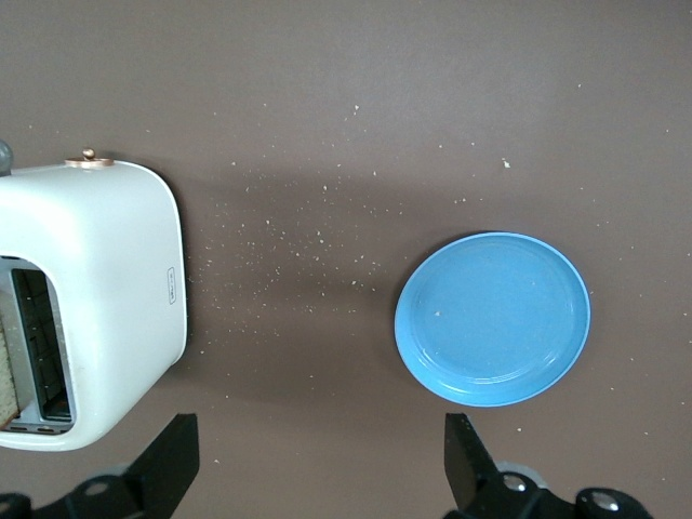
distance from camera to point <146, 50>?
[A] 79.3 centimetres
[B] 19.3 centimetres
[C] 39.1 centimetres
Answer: C
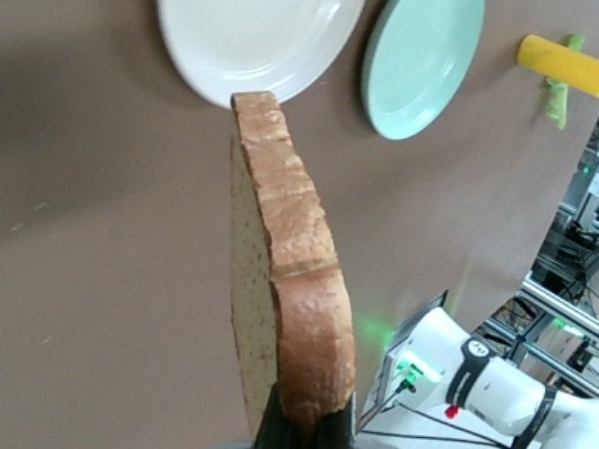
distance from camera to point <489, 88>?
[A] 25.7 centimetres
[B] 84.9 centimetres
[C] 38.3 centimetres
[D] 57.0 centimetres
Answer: B
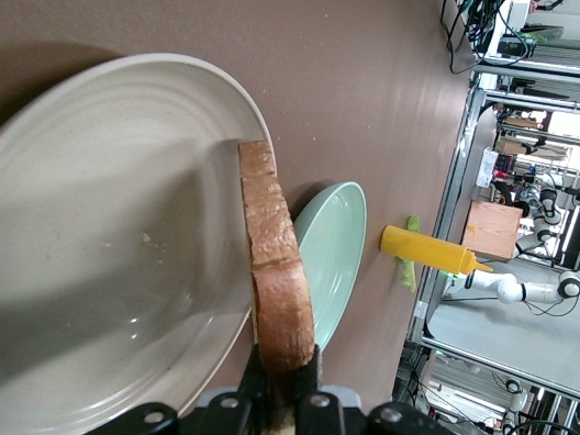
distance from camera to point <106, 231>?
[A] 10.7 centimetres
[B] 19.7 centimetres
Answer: B
